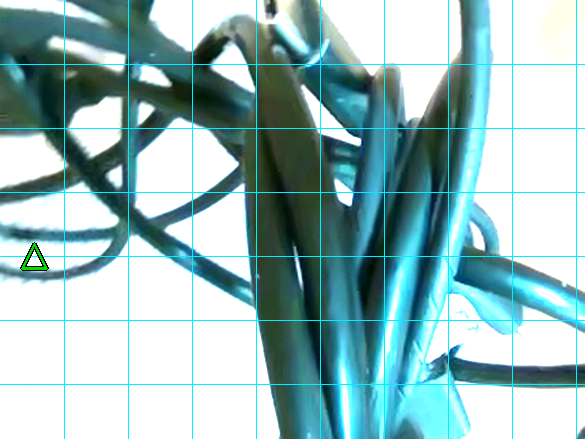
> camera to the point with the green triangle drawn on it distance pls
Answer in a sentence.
The photo places the point with the green triangle drawn on it at a depth of 212 millimetres.
